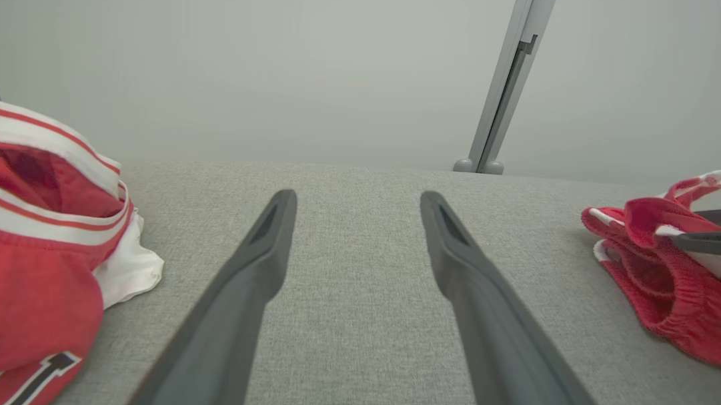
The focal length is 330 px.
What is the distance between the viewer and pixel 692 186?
233 millimetres

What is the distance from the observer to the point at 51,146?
163 mm

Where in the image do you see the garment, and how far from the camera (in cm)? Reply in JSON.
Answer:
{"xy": [675, 288], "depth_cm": 20.3}

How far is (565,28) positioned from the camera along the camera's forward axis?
545mm

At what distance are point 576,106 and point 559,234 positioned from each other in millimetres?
464

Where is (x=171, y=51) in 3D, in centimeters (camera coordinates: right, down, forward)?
(-34.0, -27.2, 57.0)

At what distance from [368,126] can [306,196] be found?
36.5 centimetres

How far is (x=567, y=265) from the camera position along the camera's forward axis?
0.272 meters

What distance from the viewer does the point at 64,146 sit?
0.553 ft

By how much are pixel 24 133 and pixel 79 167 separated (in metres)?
0.029

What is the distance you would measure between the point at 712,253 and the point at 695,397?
88mm

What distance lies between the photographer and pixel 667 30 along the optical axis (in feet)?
1.771

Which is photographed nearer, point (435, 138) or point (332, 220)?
point (332, 220)

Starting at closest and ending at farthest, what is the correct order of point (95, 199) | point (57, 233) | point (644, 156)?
point (57, 233) < point (95, 199) < point (644, 156)

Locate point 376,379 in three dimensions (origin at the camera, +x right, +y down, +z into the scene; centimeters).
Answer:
(0.9, 9.9, 18.9)

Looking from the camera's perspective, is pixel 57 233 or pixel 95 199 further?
pixel 95 199

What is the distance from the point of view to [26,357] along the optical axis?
13.9 centimetres

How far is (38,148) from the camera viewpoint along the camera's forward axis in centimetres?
16.0
